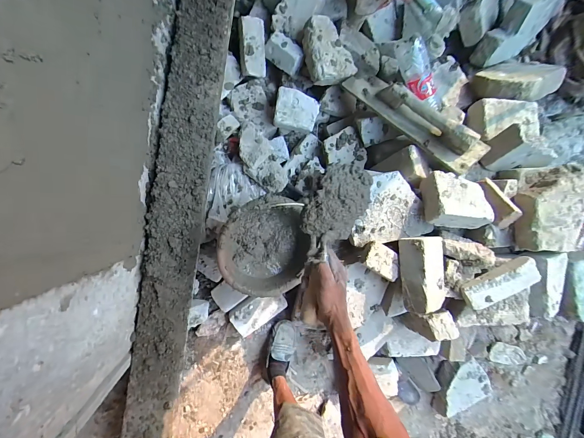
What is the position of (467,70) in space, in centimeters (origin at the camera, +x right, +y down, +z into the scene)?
(69.1, -58.5, 116.3)

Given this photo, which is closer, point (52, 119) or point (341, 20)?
point (52, 119)

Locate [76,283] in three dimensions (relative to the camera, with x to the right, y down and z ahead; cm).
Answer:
(-45.6, 13.6, 62.3)

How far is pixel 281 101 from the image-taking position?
0.97 meters

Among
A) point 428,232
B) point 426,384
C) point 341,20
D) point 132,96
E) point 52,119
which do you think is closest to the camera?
point 52,119

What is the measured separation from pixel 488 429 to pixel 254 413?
98.0 centimetres

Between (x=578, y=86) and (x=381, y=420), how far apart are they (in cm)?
155.7

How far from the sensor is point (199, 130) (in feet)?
3.07

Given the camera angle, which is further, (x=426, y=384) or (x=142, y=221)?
(x=426, y=384)

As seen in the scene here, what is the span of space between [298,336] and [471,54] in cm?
126.4

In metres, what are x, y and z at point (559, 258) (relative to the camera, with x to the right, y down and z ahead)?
(0.697, 0.102, 0.768)

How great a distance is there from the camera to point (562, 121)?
3.375ft

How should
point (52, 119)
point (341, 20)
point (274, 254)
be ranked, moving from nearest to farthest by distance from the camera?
point (52, 119), point (274, 254), point (341, 20)

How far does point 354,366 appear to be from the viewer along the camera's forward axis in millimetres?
450

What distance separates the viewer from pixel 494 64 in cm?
107.5

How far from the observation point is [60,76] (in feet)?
1.61

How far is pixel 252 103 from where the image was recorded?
1.03 meters

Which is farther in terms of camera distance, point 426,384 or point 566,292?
point 426,384

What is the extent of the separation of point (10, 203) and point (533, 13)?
152.9 centimetres

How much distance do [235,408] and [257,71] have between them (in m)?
1.24

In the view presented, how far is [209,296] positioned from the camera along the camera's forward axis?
1070mm

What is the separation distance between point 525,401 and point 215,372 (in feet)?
4.23

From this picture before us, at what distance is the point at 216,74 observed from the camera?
93.2 cm
